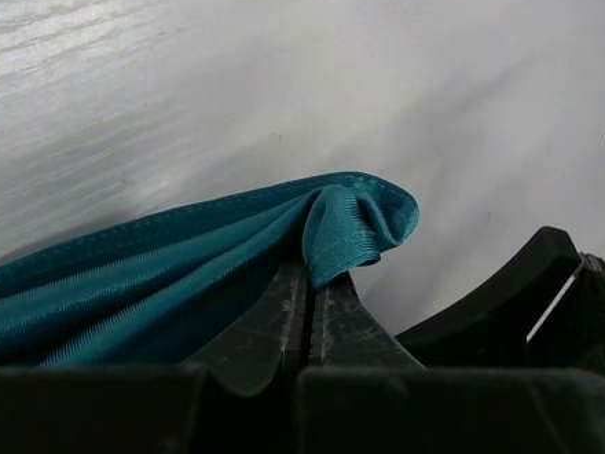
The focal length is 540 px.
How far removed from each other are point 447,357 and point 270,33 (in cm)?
14.7

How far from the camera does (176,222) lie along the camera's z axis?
16.3 centimetres

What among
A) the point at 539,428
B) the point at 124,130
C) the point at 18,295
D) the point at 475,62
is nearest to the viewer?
the point at 539,428

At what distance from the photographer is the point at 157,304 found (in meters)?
0.153

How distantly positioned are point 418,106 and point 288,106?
8.8 centimetres

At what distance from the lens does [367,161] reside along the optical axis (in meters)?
0.247

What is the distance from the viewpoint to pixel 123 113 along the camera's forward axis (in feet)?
0.549

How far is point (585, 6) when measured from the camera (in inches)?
15.72

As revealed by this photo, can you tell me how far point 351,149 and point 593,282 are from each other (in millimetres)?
112

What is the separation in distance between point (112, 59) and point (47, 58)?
1.8 cm

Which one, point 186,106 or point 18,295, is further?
point 186,106

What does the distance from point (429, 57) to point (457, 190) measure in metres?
0.078

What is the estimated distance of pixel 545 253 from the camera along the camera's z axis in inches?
7.91

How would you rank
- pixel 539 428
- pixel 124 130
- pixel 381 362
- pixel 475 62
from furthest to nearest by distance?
pixel 475 62
pixel 124 130
pixel 381 362
pixel 539 428

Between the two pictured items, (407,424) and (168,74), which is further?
(168,74)

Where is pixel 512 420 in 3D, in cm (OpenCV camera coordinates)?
(1.2, 1.1, 3.1)

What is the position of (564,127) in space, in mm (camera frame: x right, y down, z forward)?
(203, -77, 400)

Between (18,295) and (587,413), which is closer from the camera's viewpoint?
(587,413)

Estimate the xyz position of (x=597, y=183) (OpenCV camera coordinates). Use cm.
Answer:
(26.5, -3.9, 46.4)

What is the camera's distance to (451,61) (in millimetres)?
284

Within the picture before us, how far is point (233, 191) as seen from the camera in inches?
7.83

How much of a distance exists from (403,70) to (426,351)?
0.434ft

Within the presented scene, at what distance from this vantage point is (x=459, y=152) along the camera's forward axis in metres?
0.301
